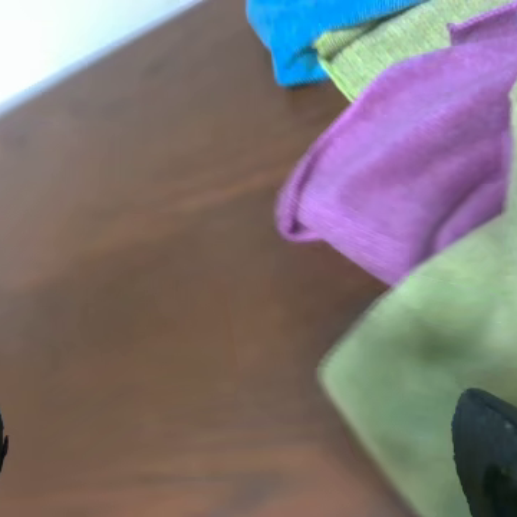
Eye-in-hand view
(1) Suppose a robot must pull the purple cloth at pixel 395,185, not push it, so it lines up with the image centre. Which side of the purple cloth at pixel 395,185 should the gripper hold, left or right?
Solution: Left.
(2) Suppose you trimmed away the left half of the picture. Would most of the lime cloth at pixel 361,49 remain?
Solution: Yes.
(3) Is the horizontal gap from the lime cloth at pixel 361,49 to the left edge bigger than half the image width?
Solution: Yes.
